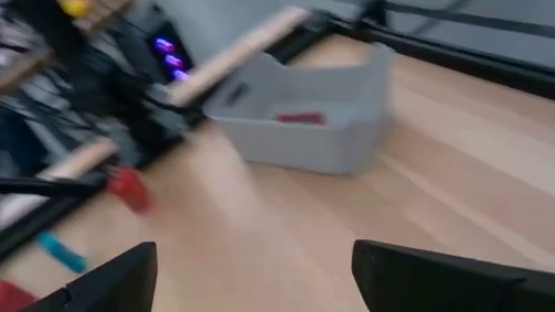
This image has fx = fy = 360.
length estimate for the small red-sand hourglass @ column 125, row 185: 7.2 cm
the small red-sand hourglass @ column 125, row 185 est. width: 3.9 cm
distance camera to the small red-sand hourglass @ column 125, row 185: 49.2 cm
